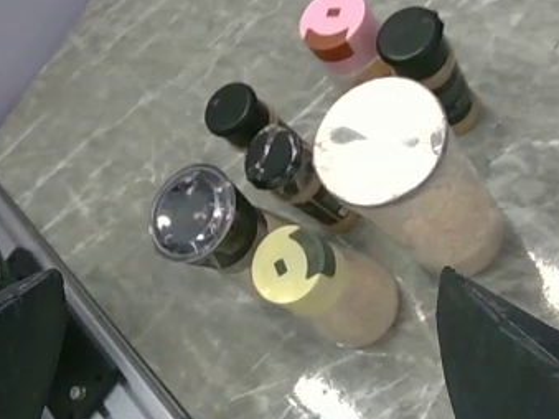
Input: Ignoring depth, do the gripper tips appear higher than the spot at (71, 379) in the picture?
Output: Yes
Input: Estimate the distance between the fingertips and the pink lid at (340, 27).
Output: Approx. 29.5 centimetres
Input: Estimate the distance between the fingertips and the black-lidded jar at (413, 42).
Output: Approx. 27.4 centimetres
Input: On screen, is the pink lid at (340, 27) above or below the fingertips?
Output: Above
